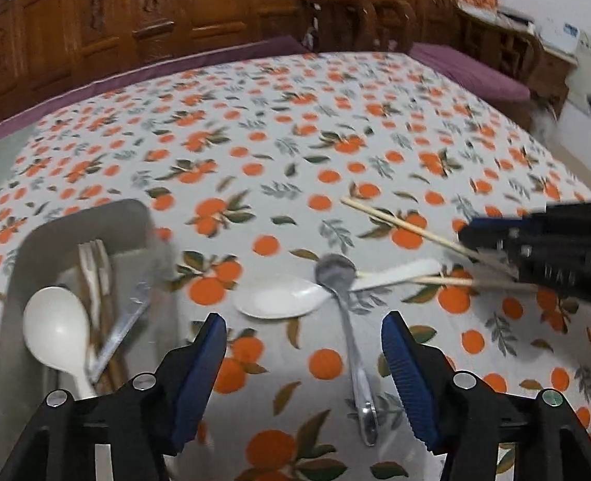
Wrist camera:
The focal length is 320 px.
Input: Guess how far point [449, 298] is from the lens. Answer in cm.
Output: 21.9 centimeters
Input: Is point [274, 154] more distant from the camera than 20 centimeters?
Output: Yes
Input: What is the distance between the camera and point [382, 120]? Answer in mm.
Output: 400 millimeters
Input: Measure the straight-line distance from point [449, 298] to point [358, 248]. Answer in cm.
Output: 8.3 centimeters
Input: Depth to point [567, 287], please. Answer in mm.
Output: 116 millimeters
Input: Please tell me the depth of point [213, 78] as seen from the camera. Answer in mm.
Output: 514 millimeters
